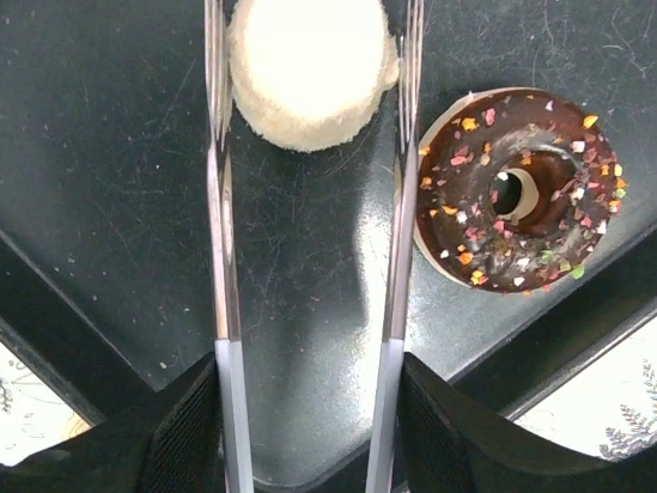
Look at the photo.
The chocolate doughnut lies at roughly 0.180m from the camera.
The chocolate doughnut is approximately 0.067m in width.
